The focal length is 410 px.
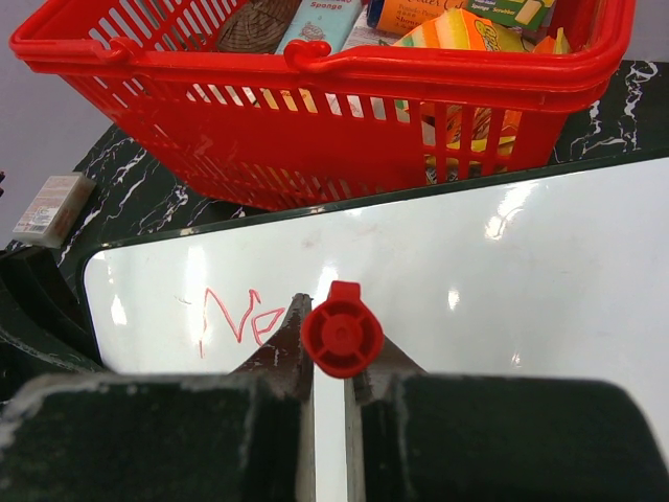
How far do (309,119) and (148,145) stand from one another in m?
0.232

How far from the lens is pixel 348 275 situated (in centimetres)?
21.7

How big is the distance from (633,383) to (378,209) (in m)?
0.141

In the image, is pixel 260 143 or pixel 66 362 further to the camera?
pixel 260 143

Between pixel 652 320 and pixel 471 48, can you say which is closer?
pixel 652 320

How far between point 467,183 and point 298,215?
89 mm

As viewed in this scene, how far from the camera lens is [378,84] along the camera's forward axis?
0.215 m

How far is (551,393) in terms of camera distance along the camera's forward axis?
39mm

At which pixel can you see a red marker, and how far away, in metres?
(343, 328), 0.080 metres

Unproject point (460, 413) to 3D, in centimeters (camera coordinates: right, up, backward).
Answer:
(1.1, -1.5, -3.7)

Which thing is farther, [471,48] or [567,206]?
[471,48]

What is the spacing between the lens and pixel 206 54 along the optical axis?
260 millimetres

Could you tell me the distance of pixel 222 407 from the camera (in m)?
0.037

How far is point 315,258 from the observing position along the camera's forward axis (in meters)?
0.222

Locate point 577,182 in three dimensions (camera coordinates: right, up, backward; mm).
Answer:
(110, 34, -188)

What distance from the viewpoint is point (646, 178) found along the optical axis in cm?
18.1

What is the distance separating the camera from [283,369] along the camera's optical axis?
82 millimetres

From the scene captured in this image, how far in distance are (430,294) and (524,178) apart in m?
0.071
